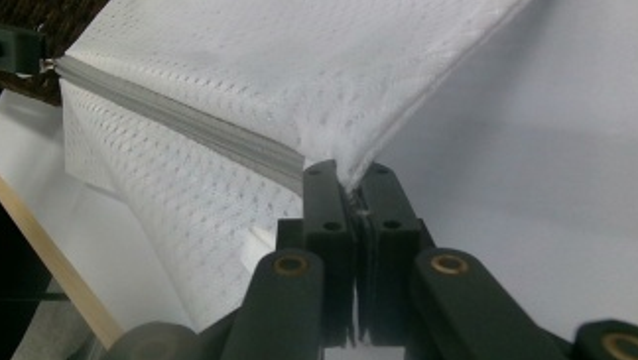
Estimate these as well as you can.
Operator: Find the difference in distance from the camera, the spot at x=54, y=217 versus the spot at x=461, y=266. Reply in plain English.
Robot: Close to 279 mm.
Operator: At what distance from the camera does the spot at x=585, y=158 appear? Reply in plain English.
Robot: The camera is 131 mm from the spot at x=585, y=158.
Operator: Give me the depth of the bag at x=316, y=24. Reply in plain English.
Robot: The camera is 219 mm from the bag at x=316, y=24.
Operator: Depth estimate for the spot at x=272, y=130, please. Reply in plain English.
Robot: I'd say 168 mm.
